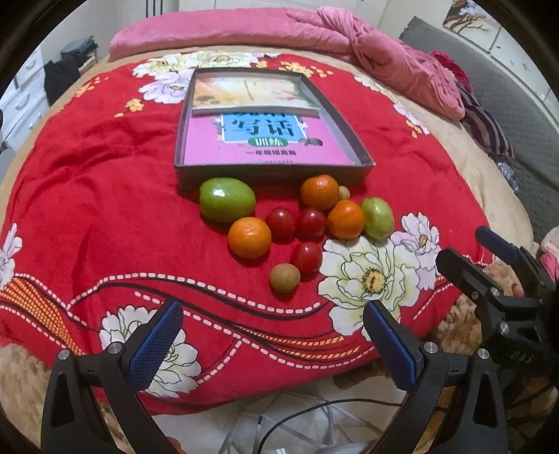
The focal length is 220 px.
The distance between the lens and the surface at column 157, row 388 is 14 centimetres.
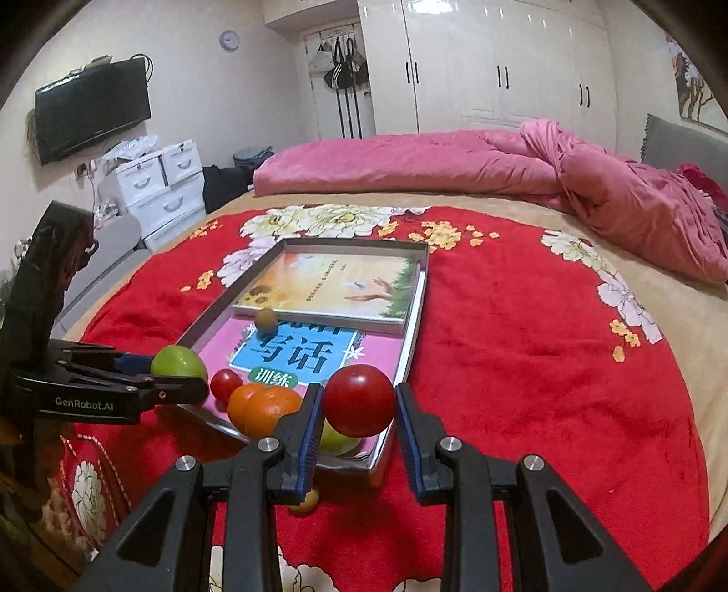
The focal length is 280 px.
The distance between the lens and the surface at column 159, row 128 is 115 centimetres.
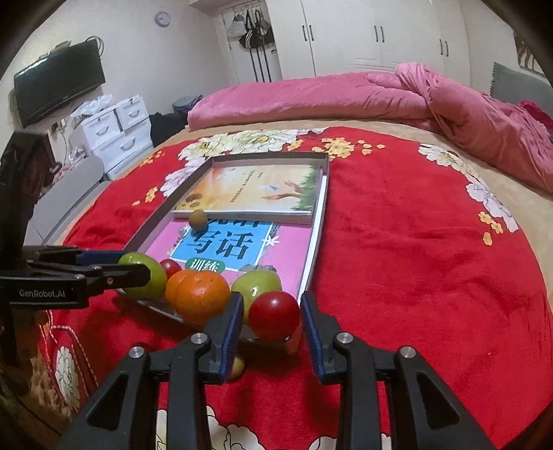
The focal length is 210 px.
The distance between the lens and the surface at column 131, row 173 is 51 centimetres.
